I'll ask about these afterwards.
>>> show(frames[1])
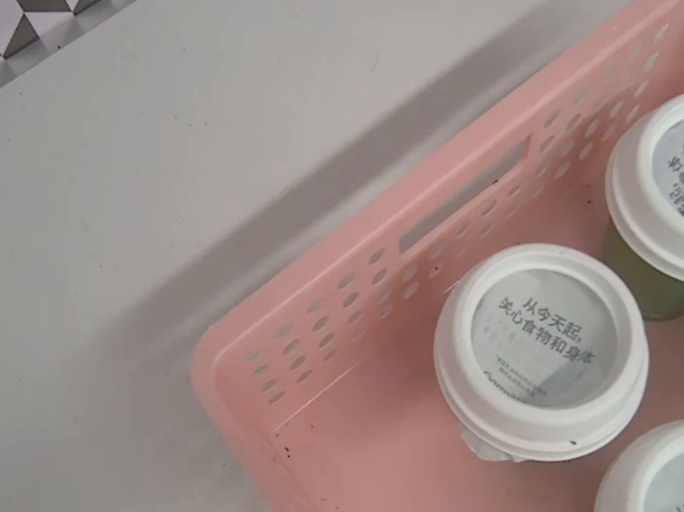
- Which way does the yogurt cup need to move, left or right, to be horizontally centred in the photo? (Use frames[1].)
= left
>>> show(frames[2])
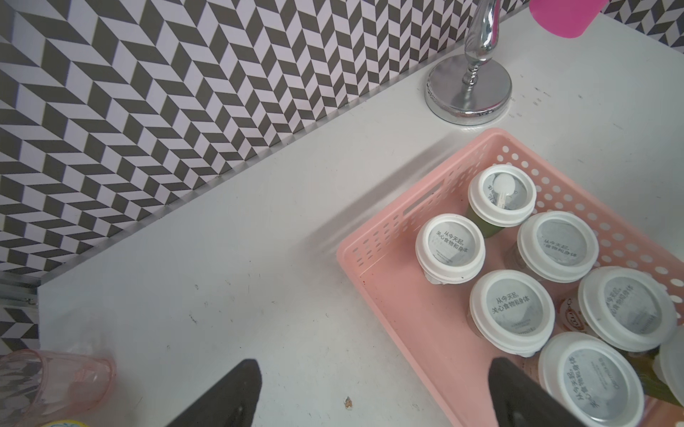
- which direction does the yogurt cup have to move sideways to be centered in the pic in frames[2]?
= left
